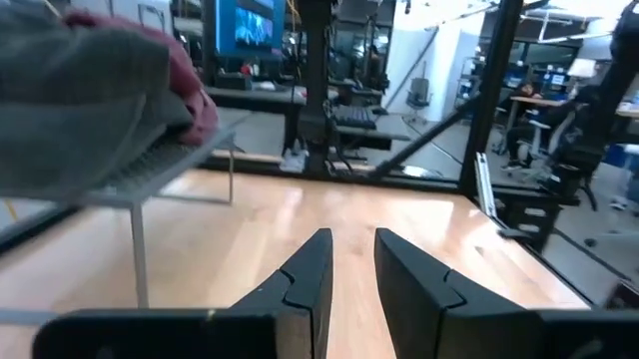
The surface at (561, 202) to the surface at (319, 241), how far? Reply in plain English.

About 0.92 meters, straight-line.

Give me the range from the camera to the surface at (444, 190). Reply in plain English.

The depth is 0.79 meters.

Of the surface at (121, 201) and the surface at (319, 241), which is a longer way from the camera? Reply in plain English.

The surface at (121, 201) is deeper.

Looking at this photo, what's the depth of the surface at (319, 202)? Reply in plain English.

Maybe 0.65 meters.

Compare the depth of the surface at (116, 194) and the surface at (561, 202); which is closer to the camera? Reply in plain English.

The surface at (116, 194) is nearer the lens.

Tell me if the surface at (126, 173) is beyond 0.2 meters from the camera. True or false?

True.

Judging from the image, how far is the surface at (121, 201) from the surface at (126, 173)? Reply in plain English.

Approximately 0.06 meters.

